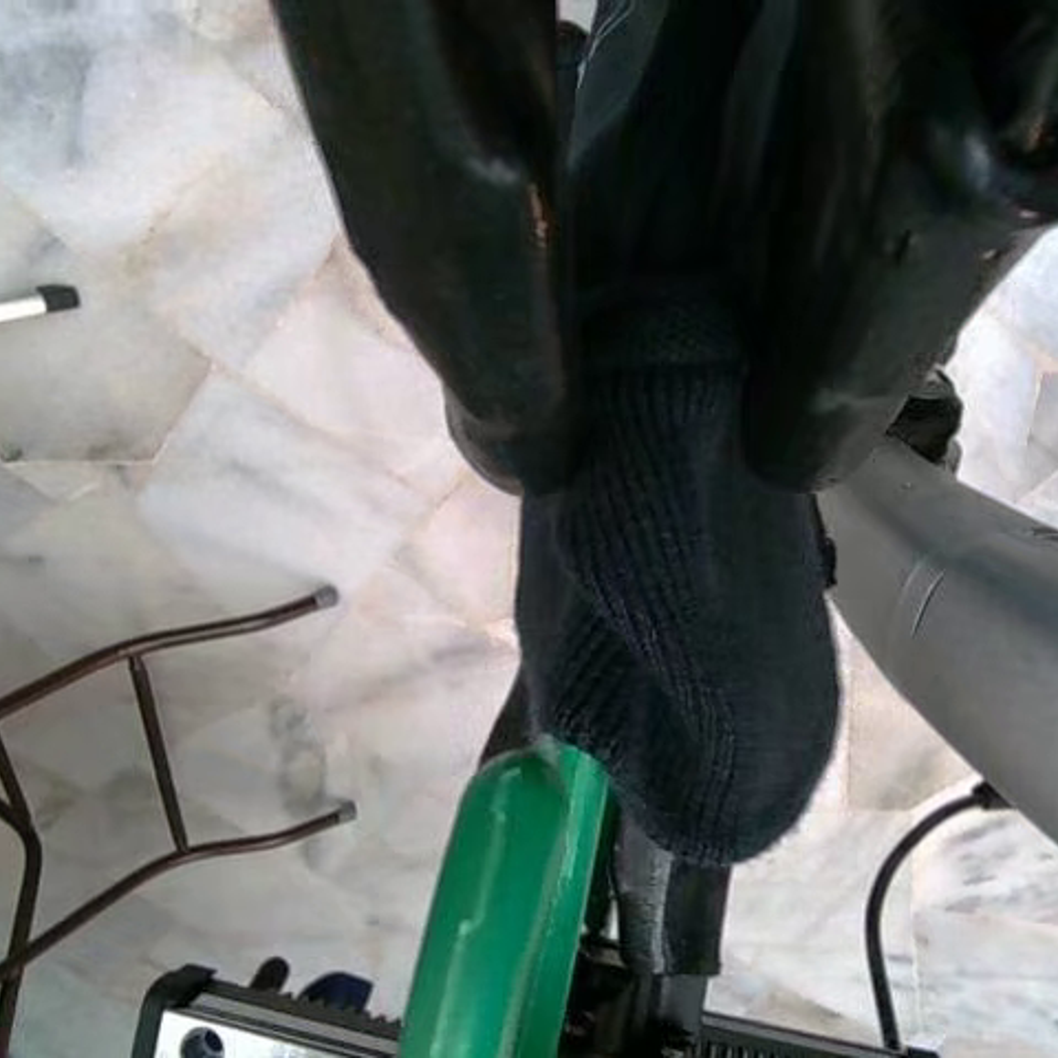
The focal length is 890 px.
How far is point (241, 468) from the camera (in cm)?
101.9
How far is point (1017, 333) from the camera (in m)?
0.827
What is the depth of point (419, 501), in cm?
102.0
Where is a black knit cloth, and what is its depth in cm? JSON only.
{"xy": [671, 585], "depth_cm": 8.1}
